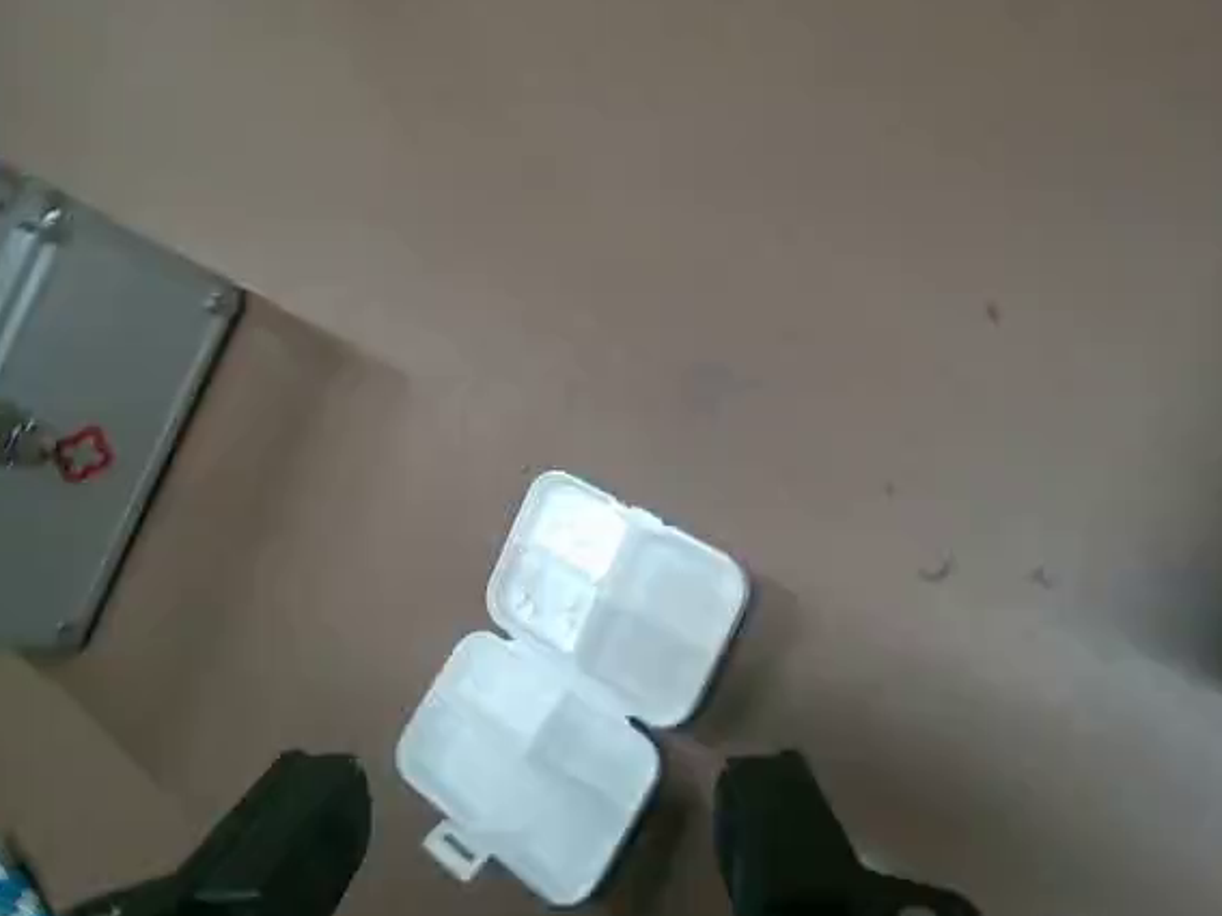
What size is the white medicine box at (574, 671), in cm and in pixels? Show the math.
Actual span ≈ 16.2 cm
Opposite edges: (468, 877), (654, 517)
Span in the image = √((654 - 468)² + (877 - 517)²) = 405 px
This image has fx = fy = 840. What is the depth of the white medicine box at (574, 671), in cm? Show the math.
Distance from the camera = focal length × actual span / span in the image = 840 × 16.2 / 405 = 33.6 cm
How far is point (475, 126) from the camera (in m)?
0.455
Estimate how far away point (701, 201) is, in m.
0.386
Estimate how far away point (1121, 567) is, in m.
0.286
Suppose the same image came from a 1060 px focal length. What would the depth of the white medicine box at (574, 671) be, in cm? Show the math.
Distance from the camera = focal length × actual span / span in the image = 1060 × 16.2 / 405 = 42.4 cm
